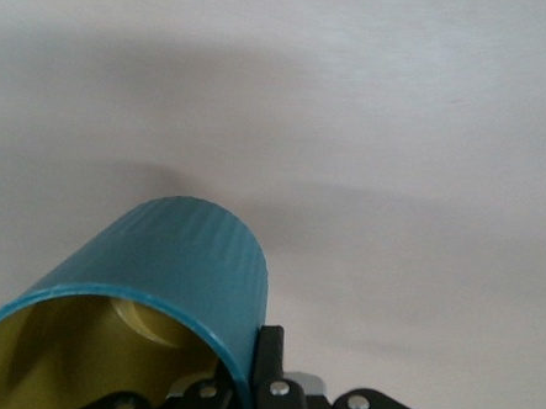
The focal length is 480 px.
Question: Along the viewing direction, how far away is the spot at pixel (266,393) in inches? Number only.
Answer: 4.7

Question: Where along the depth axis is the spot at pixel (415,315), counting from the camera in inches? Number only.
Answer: 11.8

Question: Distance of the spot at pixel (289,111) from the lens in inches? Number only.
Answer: 10.4

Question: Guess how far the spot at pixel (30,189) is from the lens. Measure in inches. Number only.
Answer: 11.0

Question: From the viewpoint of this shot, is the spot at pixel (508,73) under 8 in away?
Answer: No.

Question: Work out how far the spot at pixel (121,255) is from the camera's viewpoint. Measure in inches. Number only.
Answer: 5.3

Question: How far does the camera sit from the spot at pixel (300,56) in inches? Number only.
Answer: 10.0

